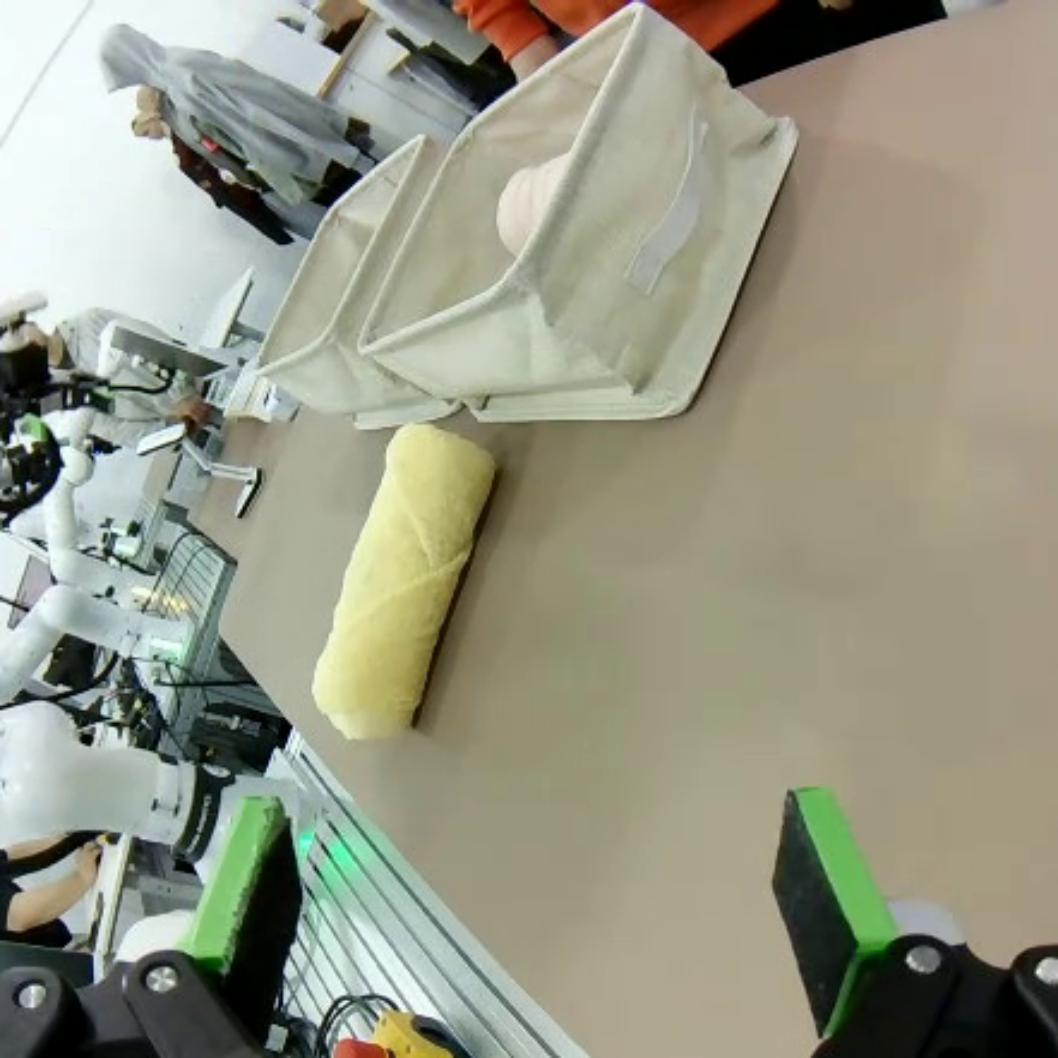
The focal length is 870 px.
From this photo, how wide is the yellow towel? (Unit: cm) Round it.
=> Measured across, the yellow towel comes to 8 cm.
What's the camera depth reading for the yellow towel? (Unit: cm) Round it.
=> The distance between the camera and the yellow towel comes out to 59 cm.
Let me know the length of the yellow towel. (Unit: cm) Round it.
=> Along its longest axis, the yellow towel measures 22 cm.
